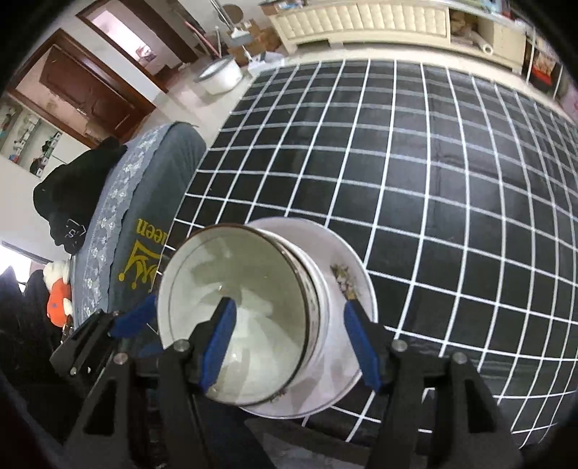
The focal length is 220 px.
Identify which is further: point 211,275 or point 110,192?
point 110,192

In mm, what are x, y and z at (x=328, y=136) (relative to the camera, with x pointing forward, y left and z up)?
(263, -51, 144)

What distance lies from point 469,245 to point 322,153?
0.661 feet

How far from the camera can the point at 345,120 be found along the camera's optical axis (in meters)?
0.26

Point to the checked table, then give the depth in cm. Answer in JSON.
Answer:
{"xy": [434, 162], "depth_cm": 19.9}

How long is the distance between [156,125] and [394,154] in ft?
7.59

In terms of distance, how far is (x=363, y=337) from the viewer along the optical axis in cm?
8.4

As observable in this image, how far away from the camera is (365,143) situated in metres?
0.24

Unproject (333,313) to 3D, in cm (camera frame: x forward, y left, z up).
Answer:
(17.5, -3.6, -5.7)

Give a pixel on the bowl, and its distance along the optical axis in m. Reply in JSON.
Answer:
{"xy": [246, 299], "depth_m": 0.138}

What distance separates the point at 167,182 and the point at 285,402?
0.57m

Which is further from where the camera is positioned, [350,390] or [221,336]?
[350,390]

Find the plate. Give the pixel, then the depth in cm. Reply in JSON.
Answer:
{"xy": [347, 289], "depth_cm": 17.1}

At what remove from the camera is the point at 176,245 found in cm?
31.1

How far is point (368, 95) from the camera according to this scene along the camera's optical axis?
260 millimetres

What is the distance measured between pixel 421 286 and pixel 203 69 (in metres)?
1.90

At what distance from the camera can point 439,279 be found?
6.70 inches

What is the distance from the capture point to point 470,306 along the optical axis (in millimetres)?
149

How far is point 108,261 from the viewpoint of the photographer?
429mm

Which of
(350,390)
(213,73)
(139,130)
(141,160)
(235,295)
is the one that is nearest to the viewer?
(235,295)
